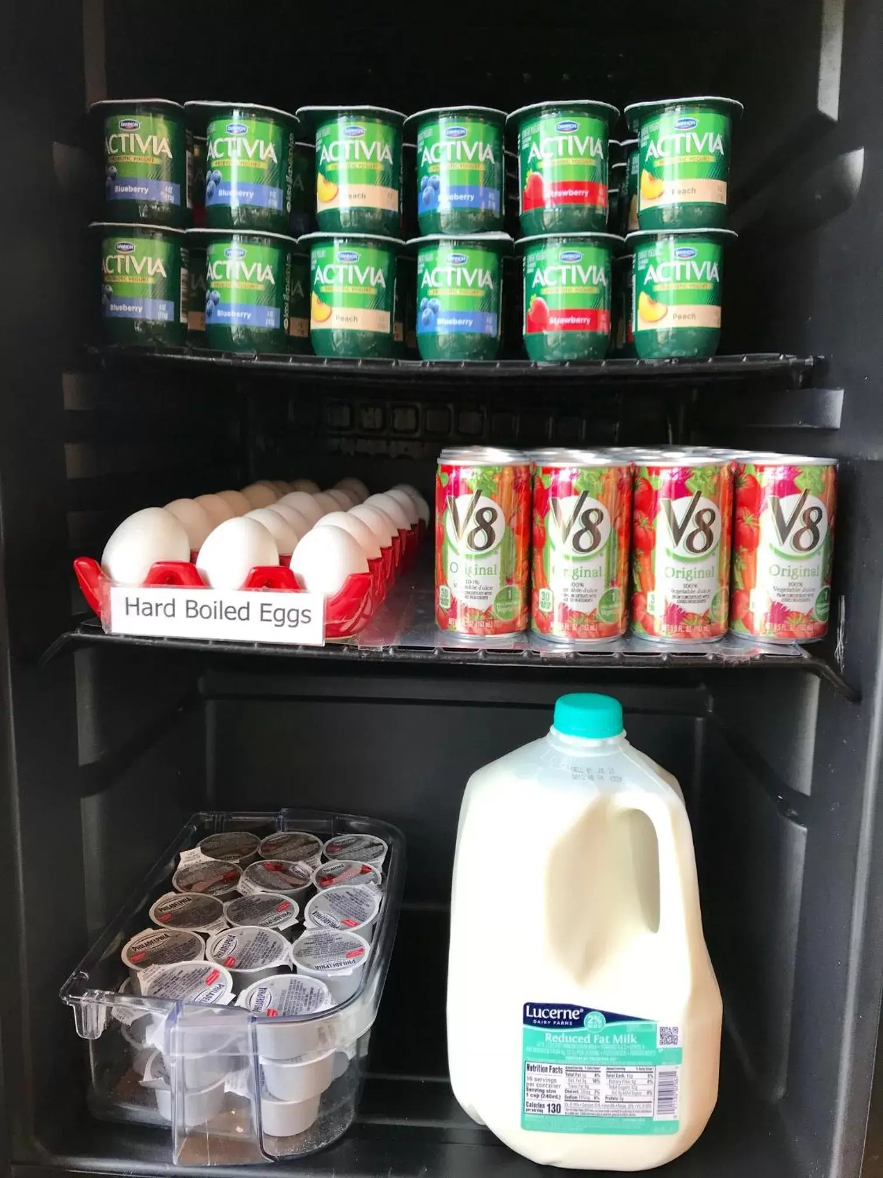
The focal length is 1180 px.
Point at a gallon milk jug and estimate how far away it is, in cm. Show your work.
Pixel: (581, 952)
Opposite edges: (564, 697), (596, 1167)
Apparent span = sqrt((596 - 564)^2 + (1167 - 697)^2) = 471 px
Actual span ≈ 25.0 cm
Depth = focal length * actual span / apparent span = 1180 * 25.0 / 471 = 62.6 cm
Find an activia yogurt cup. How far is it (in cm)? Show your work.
Pixel: (563, 165)
Opposite edges: (560, 231), (565, 101)
Apparent span = sqrt((565 - 560)^2 + (231 - 101)^2) = 130 px
Actual span ≈ 6.8 cm
Depth = focal length * actual span / apparent span = 1180 * 6.8 / 130 = 61.7 cm
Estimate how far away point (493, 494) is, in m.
0.594
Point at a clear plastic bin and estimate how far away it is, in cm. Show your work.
Pixel: (224, 1039)
Opposite edges: (146, 1124), (393, 827)
Apparent span = sqrt((393 - 146)^2 + (1124 - 827)^2) = 386 px
Actual span ≈ 20.8 cm
Depth = focal length * actual span / apparent span = 1180 * 20.8 / 386 = 63.6 cm
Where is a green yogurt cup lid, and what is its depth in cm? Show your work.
Pixel: (676, 103)
Opposite edges: (623, 112), (739, 100)
Apparent span = sqrt((739 - 623)^2 + (112 - 100)^2) = 117 px
Actual span ≈ 6.1 cm
Depth = focal length * actual span / apparent span = 1180 * 6.1 / 117 = 61.5 cm
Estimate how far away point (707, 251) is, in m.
0.616
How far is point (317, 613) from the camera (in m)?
0.594
